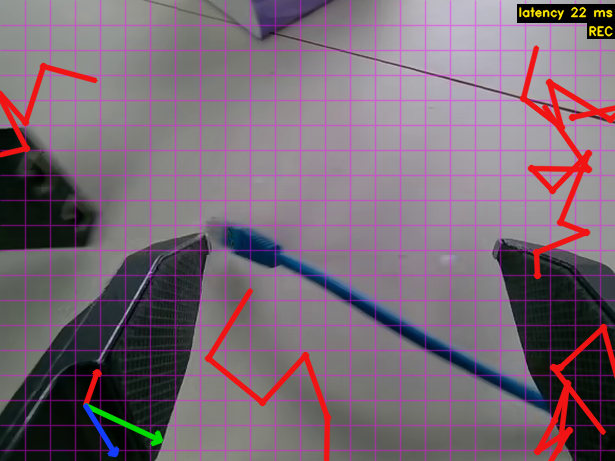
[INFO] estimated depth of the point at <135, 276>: 0.07 m
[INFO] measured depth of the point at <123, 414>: 0.06 m
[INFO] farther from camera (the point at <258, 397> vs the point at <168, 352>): The point at <258, 397>
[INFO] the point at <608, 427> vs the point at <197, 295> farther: The point at <197, 295>
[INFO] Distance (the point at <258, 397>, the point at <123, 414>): 0.06 m
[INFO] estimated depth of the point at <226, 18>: 0.26 m
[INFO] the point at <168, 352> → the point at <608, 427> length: 0.07 m
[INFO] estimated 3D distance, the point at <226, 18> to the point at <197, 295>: 0.22 m
